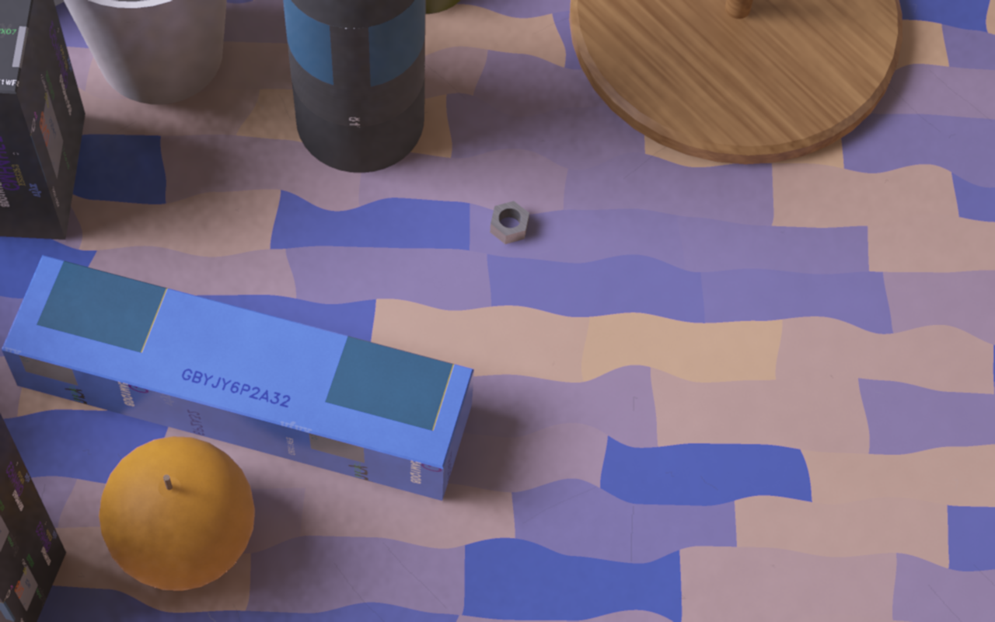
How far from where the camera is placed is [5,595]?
740 millimetres

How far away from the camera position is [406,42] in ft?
2.682

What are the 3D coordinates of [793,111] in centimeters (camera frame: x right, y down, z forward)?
(13.7, -9.2, 90.1)

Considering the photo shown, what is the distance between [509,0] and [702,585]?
1.001 ft

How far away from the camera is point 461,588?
2.644ft

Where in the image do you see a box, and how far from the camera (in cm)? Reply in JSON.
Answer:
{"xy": [240, 376], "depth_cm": 80.4}

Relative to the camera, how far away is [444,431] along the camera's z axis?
0.796m

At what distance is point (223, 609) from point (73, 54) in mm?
284

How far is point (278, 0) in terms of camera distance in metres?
0.935

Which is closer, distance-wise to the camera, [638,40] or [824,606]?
[824,606]

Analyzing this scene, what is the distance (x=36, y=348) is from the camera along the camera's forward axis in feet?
2.645

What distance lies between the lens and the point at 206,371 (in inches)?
31.68

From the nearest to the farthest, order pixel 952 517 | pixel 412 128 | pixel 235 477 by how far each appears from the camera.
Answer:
pixel 235 477 < pixel 952 517 < pixel 412 128

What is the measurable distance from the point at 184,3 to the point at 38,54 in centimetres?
6.7

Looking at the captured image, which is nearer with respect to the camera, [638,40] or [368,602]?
[368,602]

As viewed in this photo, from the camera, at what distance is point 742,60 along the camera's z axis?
91.3 centimetres

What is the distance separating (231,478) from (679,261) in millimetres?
233

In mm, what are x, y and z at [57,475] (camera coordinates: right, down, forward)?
(-186, 69, 822)
